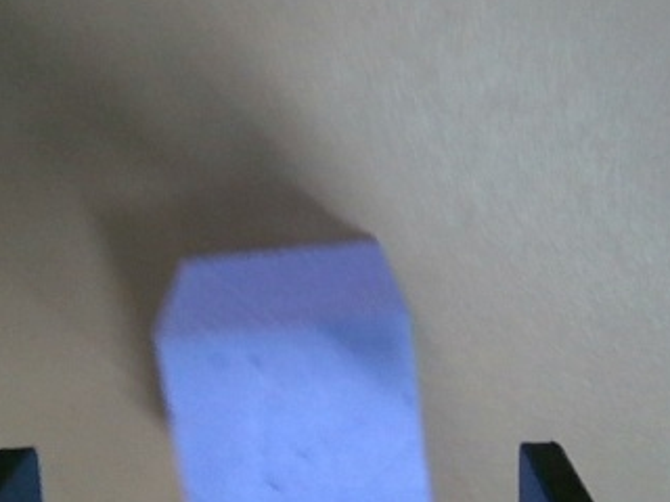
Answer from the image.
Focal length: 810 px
* **proximity winner the spot at (363,275) vs the spot at (423,404):** The spot at (363,275).
* **sensor-to-spot at (380,101) distance:** 23 centimetres.
* **the spot at (629,358) range from camera:** 26 centimetres.
* **distance camera to the spot at (541,88):** 24 centimetres.
* **the spot at (306,15) range from camera:** 22 centimetres.
* **the spot at (277,128) distance to camera:** 23 centimetres.
